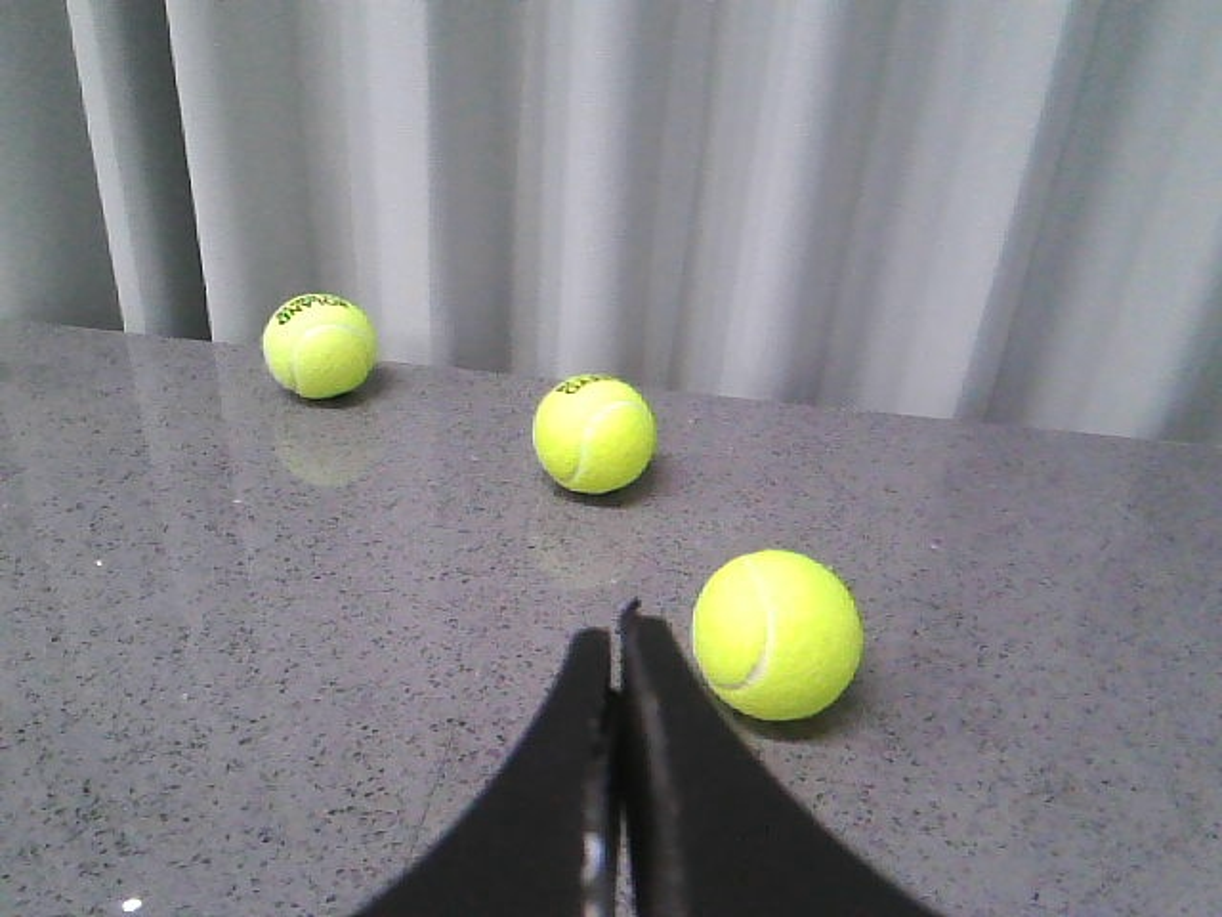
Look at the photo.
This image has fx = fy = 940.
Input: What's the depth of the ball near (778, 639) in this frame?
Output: 352 millimeters
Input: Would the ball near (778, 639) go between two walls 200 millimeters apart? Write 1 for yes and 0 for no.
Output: 1
